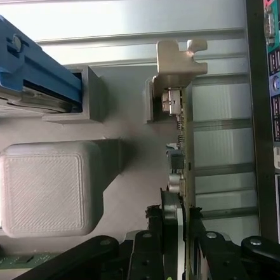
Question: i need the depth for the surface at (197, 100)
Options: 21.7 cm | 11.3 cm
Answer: 21.7 cm

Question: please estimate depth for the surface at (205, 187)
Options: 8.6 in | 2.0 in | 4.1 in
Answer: 8.6 in

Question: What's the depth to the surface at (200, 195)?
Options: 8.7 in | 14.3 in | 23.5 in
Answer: 8.7 in

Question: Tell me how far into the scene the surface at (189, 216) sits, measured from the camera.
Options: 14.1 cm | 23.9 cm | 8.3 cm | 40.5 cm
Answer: 14.1 cm

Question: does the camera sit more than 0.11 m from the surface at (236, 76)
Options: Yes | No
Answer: Yes

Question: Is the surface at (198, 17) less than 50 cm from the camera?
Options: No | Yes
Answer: Yes

